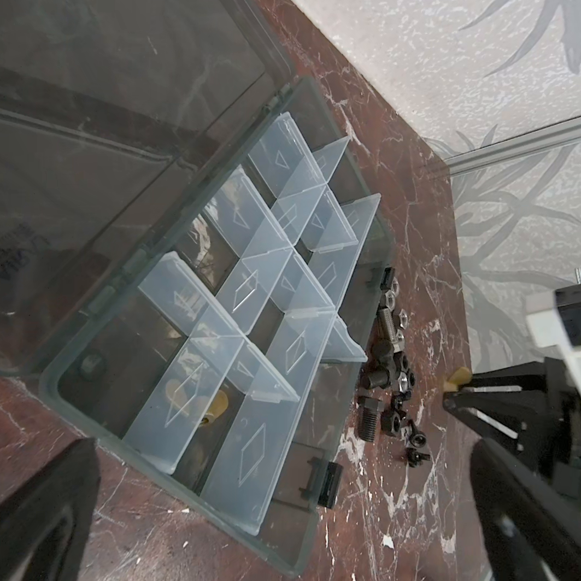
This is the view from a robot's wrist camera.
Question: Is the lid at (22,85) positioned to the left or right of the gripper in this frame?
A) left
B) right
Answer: A) left

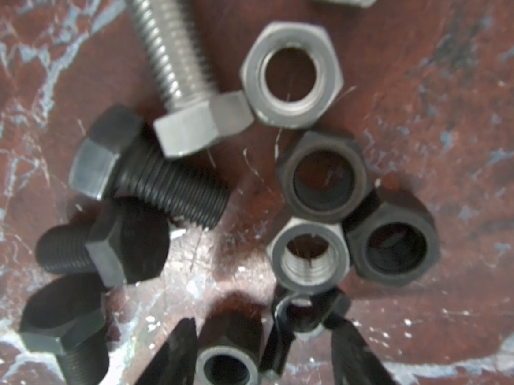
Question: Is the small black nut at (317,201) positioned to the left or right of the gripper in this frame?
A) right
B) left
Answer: A) right

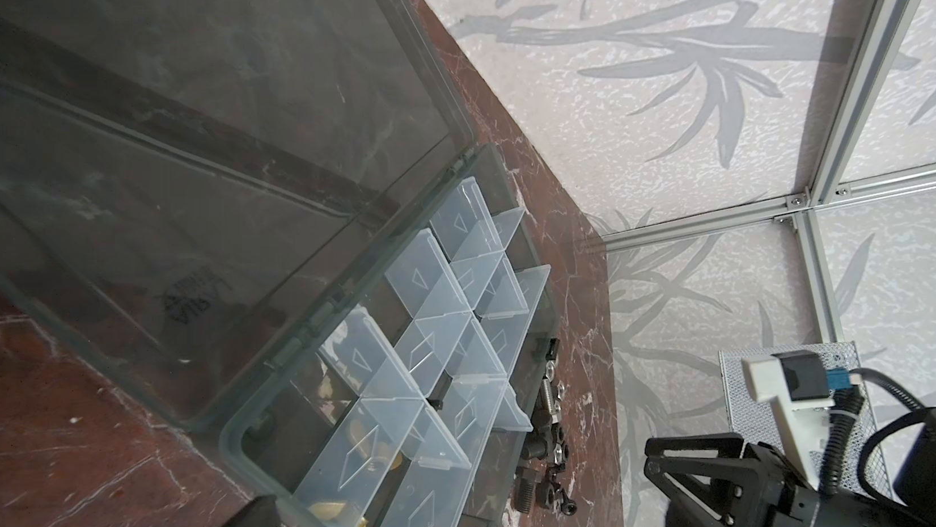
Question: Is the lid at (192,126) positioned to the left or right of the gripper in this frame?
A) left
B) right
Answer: A) left

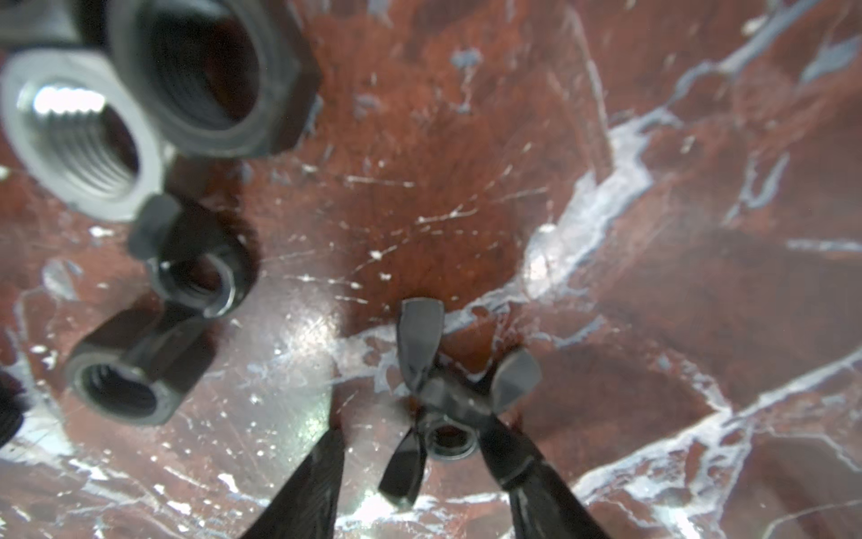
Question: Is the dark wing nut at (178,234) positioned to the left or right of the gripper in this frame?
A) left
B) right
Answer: A) left

